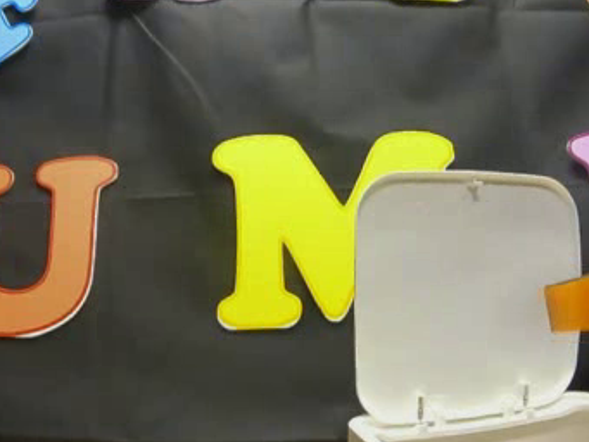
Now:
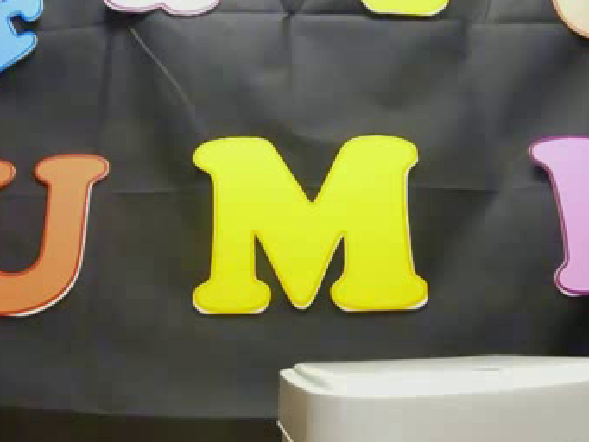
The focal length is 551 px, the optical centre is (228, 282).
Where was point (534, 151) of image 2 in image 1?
[572, 146]
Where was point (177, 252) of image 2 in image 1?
[196, 263]
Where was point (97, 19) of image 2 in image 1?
[98, 8]
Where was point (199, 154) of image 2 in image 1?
[218, 154]
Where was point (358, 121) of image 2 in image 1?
[388, 116]
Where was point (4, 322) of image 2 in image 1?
[10, 343]
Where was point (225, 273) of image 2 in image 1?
[251, 285]
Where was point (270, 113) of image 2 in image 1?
[293, 107]
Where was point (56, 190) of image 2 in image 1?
[60, 197]
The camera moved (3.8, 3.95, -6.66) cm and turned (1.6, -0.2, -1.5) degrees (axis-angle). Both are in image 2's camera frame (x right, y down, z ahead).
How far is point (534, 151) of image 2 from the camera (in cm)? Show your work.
Match in image 1: (572, 146)
Lens distortion: too large to triangulate
Depth ≈ 76.9 cm
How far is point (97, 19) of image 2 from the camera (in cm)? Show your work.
Match in image 1: (98, 8)
Lens distortion: too large to triangulate
Depth ≈ 84.6 cm
